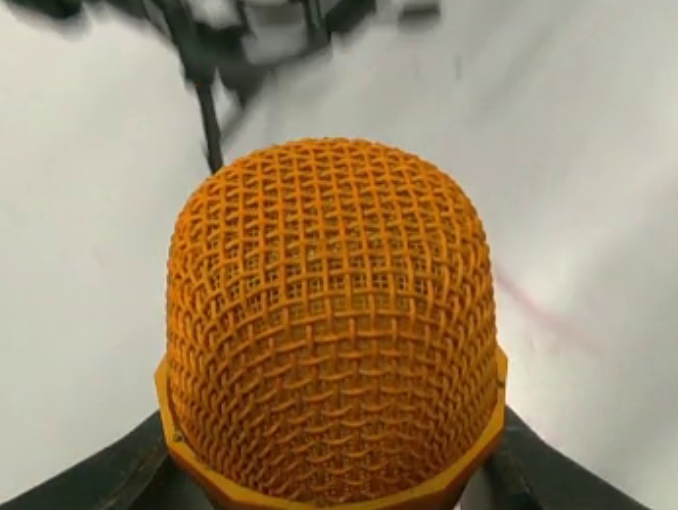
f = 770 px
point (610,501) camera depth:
8.4 cm.
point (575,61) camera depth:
39.8 cm.
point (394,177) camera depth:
9.7 cm.
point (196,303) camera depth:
9.1 cm.
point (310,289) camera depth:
8.7 cm.
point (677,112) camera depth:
37.8 cm.
